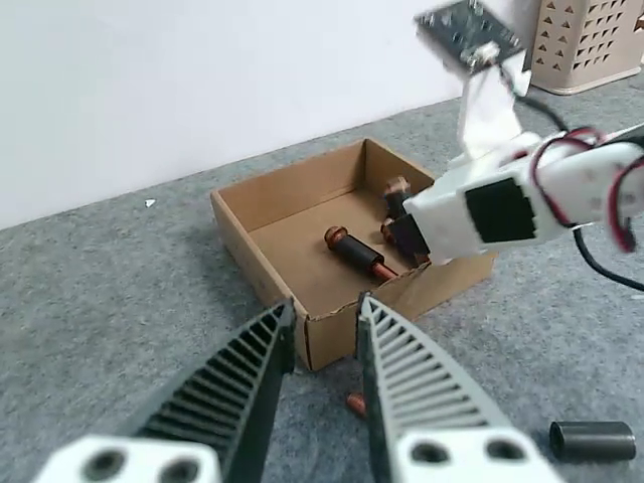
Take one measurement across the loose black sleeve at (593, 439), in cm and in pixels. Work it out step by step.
Physical size: about 1.9 cm
Endpoints: (593, 422), (593, 461)
Size in pixels = 461 - 422 = 39 px
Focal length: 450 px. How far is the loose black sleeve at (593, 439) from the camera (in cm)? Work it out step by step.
Depth = focal length * physical size / size in pixels = 450 * 1.9 / 39 = 21.9 cm
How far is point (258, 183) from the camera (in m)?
0.37
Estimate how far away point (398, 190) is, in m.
0.31
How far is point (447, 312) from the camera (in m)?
0.31
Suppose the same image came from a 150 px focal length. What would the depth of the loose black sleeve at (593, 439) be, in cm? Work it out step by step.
Depth = focal length * physical size / size in pixels = 150 * 1.9 / 39 = 7.3 cm
